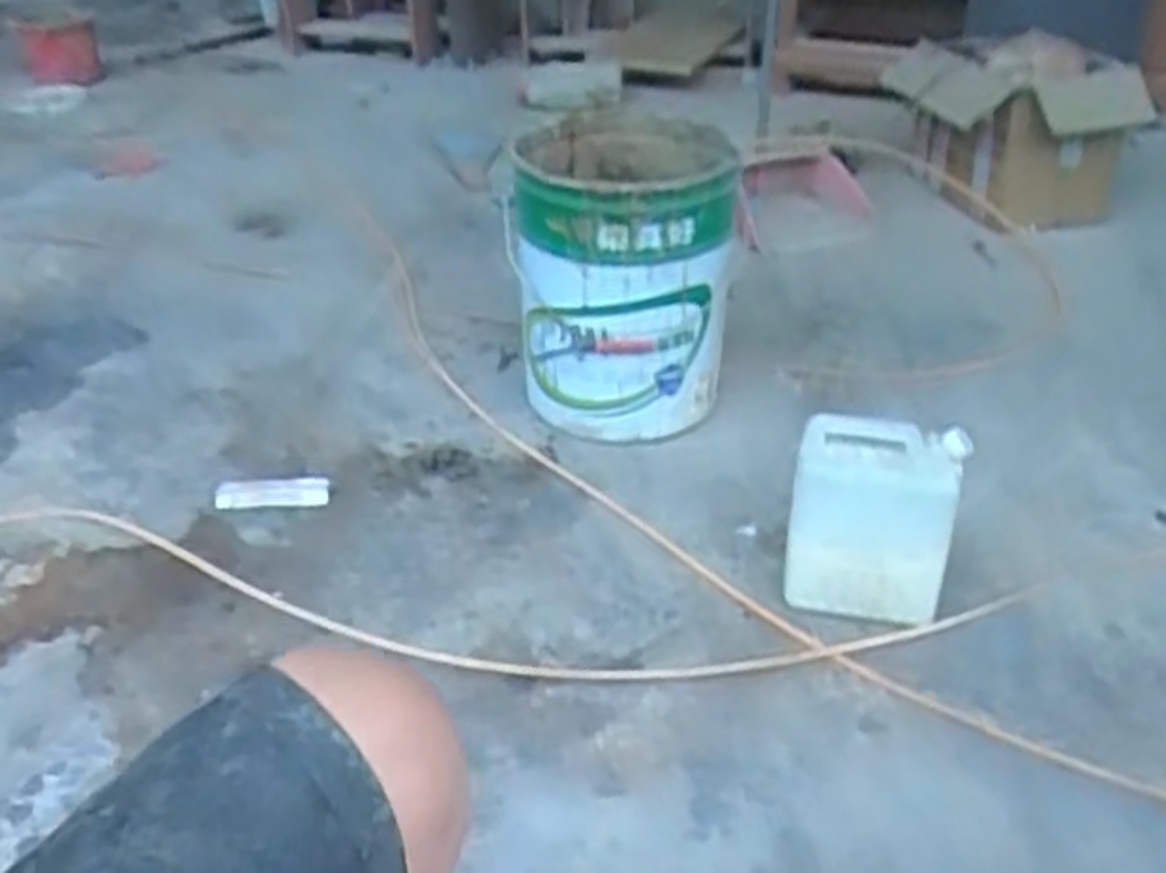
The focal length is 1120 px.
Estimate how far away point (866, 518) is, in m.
1.11
